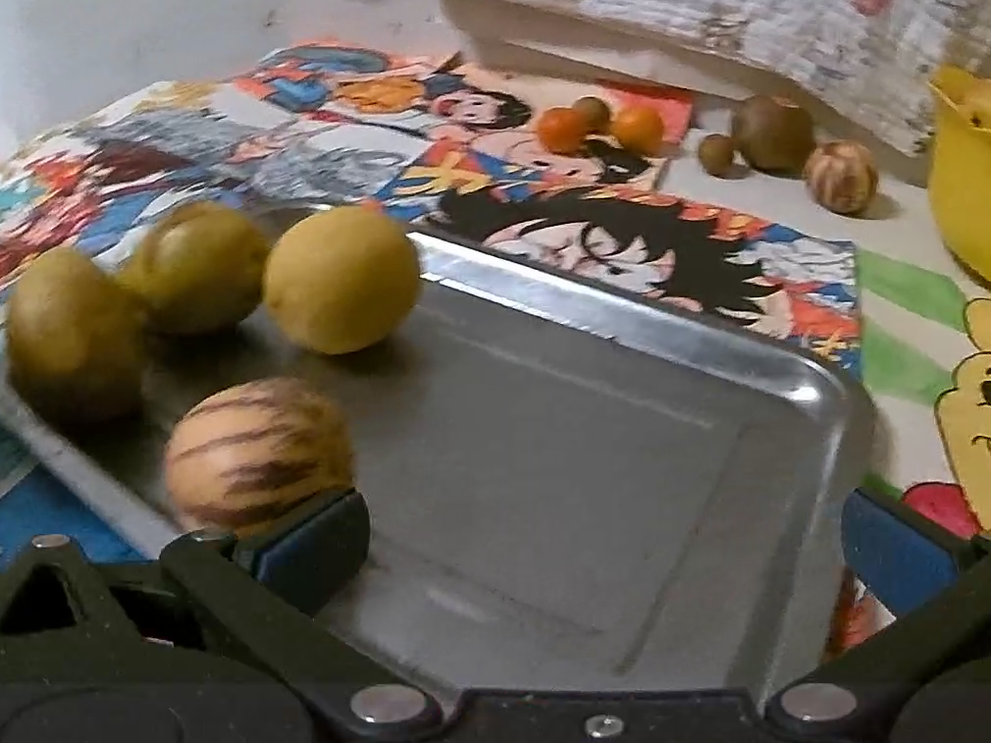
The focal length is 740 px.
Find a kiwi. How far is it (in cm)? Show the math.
Position in the image: (773, 132)
Edges: (773, 98), (773, 173)
Size in pixels = 173 − 98 = 75 px
Real size ≈ 5.3 cm
Distance = focal length × real size / size in pixels = 740 × 5.3 / 75 = 52.3 cm
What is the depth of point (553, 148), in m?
0.478
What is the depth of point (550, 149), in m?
0.481
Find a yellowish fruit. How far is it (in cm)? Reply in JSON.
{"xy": [342, 279], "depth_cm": 24.9}
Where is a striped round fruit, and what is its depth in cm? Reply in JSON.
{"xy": [261, 447], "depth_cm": 15.9}
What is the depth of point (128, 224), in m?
0.330
